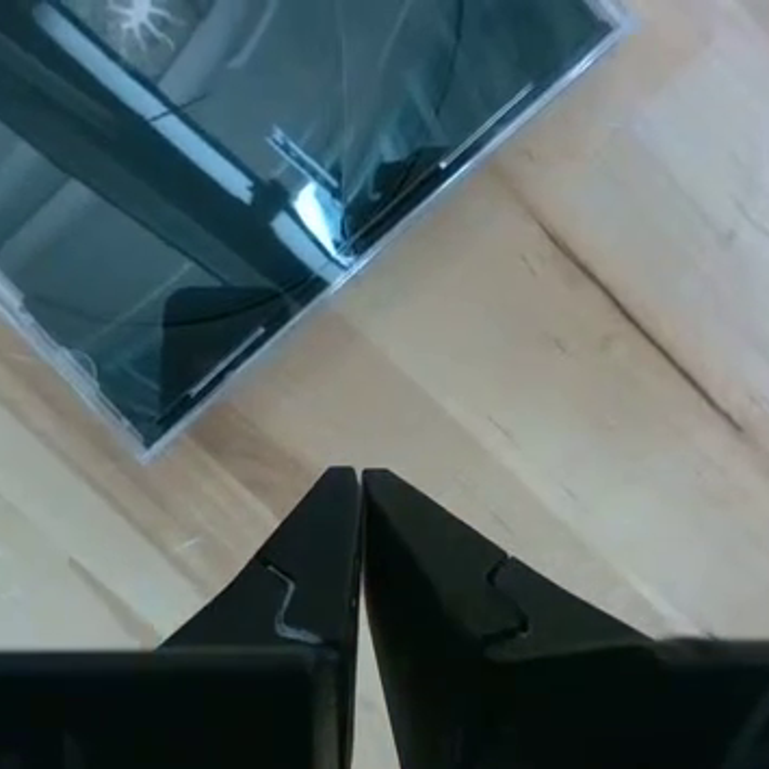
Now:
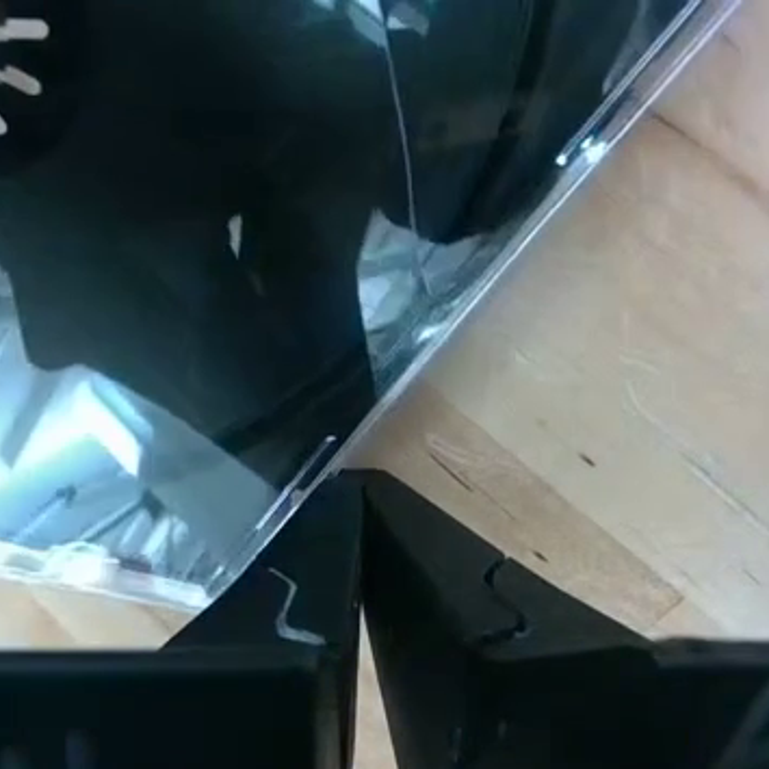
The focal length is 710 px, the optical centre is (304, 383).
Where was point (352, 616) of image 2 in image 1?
on the gripper
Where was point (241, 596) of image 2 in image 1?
on the gripper
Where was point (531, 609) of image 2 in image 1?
on the gripper
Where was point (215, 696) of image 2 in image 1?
on the gripper
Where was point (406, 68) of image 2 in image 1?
out of view
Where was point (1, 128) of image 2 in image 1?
out of view
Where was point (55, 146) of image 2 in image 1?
out of view
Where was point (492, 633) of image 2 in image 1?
on the gripper
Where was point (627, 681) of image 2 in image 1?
on the gripper
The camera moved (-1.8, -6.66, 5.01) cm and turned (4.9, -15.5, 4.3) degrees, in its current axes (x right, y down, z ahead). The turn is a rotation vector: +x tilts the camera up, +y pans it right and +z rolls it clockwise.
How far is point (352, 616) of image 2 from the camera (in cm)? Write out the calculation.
In image 1: it moves with the camera, so can't triangulate
Depth by eye ≈ 6.6 cm
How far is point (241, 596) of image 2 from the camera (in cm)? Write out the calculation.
In image 1: it moves with the camera, so can't triangulate
Depth by eye ≈ 6.7 cm
